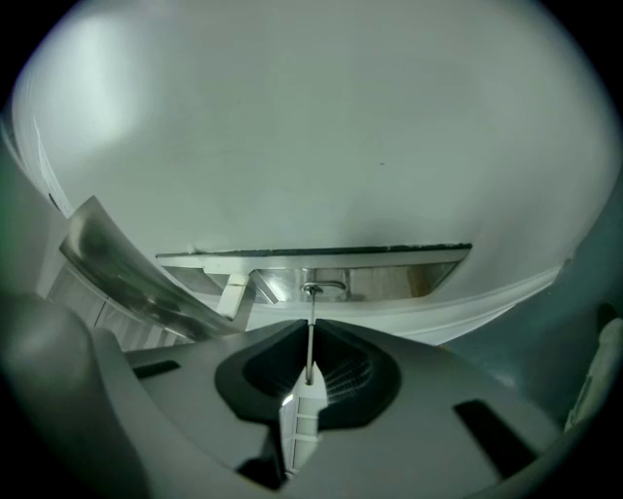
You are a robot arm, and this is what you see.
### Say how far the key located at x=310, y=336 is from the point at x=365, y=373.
5.2 centimeters

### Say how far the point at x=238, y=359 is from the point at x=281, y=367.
3.3 centimeters

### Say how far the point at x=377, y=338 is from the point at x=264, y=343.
6.1 centimeters

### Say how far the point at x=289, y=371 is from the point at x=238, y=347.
4.2 centimeters

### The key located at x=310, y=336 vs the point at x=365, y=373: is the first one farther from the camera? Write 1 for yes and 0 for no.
1

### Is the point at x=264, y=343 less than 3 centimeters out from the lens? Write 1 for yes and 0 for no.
0

